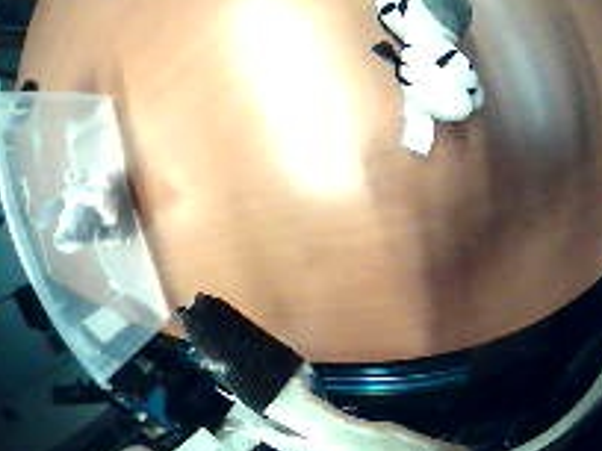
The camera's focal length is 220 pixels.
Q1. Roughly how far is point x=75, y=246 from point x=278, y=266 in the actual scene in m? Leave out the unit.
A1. 0.245

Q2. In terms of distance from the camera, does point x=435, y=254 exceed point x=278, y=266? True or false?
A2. false

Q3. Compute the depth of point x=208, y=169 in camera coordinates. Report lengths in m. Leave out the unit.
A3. 0.212

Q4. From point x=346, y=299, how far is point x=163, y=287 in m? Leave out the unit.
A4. 0.299

